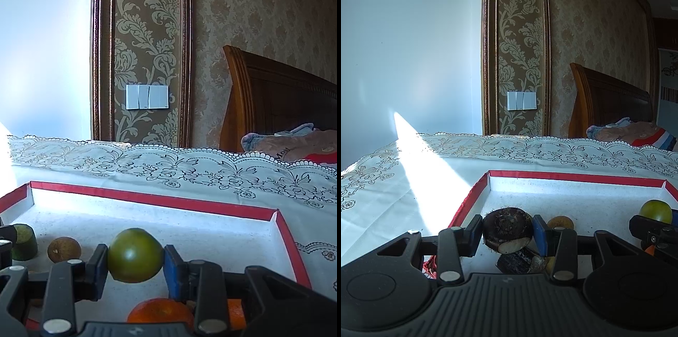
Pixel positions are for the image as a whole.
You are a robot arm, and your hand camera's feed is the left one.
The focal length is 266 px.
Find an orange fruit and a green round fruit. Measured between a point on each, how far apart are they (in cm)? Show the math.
Orange fruit: at (161, 310), depth: about 15.0 cm
Green round fruit: at (134, 260), depth: about 12.7 cm
Gap in the image plane: about 4.4 cm
Depth gap = 15.0 - 12.7 = 2.3 cm
Distance = sqrt(gap in the image plane^2 + depth gap^2) = sqrt(4.4^2 + 2.3^2) = 5.0 cm
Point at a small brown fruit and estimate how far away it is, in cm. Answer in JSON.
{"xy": [64, 249], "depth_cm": 22.4}
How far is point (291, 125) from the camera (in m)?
1.262
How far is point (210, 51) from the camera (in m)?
1.029
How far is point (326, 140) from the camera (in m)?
1.152
